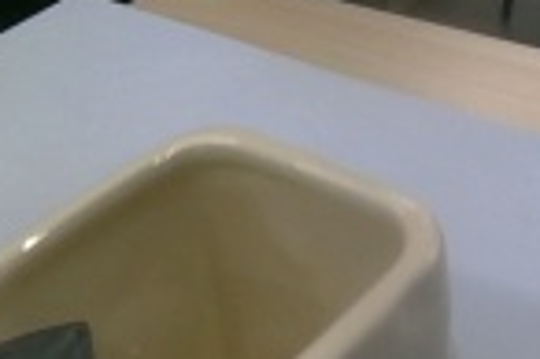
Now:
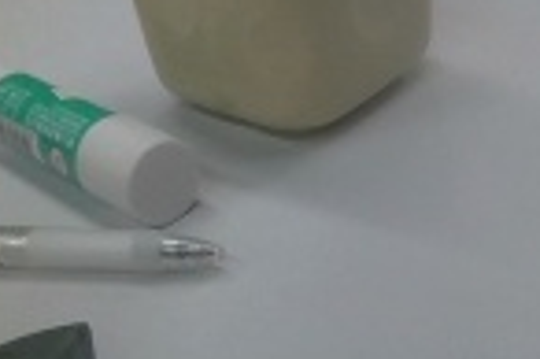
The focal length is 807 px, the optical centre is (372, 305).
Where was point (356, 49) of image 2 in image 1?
out of view
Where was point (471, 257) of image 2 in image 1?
out of view
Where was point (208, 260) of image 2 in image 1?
out of view
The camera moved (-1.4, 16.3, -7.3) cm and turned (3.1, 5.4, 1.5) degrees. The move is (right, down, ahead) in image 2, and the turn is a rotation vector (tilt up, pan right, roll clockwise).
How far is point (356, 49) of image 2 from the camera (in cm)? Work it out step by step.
Same point in image 1: out of view, so can't triangulate
Depth ≈ 24.8 cm
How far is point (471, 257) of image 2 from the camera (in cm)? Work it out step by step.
Same point in image 1: out of view, so can't triangulate
Depth ≈ 20.9 cm
